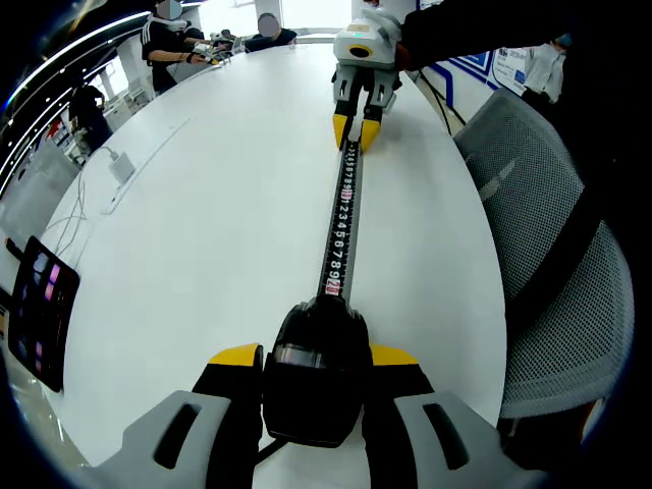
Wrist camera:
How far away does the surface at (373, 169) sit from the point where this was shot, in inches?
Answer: 10.2 in from the camera.
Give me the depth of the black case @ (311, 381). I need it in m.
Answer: It's 0.075 m away.
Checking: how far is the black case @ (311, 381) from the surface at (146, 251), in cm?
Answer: My estimate is 25.5 cm.
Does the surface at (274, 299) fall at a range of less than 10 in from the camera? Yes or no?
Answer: yes
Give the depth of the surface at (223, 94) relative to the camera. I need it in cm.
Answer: Maybe 46.8 cm.
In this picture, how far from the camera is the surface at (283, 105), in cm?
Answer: That's 37.5 cm.
